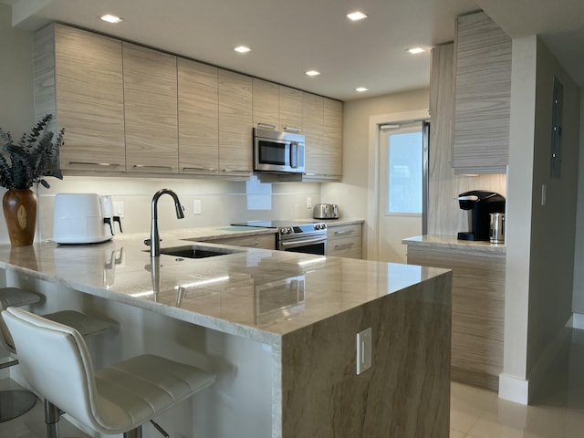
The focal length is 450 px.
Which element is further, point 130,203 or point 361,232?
point 361,232

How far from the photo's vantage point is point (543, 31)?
2.36m

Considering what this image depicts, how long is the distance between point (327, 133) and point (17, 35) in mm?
2999

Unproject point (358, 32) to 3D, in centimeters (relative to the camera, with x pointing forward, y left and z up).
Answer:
(294, -43, 122)

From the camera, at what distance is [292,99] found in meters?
4.50

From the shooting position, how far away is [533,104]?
2.45m

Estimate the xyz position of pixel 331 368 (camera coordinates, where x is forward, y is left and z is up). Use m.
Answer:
(1.13, -0.10, -0.37)

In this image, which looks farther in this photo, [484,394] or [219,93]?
[219,93]

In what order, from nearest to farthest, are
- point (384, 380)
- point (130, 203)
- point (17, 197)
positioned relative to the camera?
1. point (384, 380)
2. point (17, 197)
3. point (130, 203)

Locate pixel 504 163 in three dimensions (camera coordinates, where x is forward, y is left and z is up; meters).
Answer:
(2.63, -1.24, 0.32)

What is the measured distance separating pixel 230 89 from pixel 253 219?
134 centimetres

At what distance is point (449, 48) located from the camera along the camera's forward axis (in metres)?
3.15

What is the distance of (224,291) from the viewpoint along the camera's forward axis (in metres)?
1.40

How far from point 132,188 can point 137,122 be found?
586mm

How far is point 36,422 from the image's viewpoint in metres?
2.37

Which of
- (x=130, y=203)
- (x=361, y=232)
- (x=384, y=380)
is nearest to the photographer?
(x=384, y=380)

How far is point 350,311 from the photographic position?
118cm

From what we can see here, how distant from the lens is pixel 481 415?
2426 mm

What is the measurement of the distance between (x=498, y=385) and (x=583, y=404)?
0.44 metres

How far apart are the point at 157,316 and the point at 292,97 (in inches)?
124

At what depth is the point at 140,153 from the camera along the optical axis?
321 centimetres

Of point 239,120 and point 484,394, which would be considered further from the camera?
point 239,120

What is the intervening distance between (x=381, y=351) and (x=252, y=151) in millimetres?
2989
